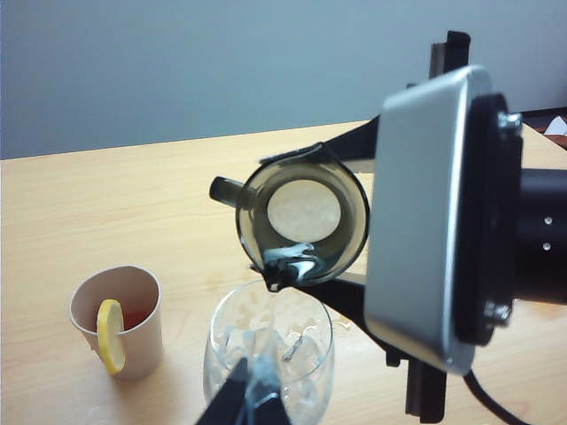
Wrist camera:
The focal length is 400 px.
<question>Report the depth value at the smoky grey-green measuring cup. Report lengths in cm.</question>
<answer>19.6</answer>
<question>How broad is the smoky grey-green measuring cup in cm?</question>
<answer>6.0</answer>
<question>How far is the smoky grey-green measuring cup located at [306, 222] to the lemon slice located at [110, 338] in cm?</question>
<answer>19.9</answer>
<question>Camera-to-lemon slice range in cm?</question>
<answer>30.2</answer>
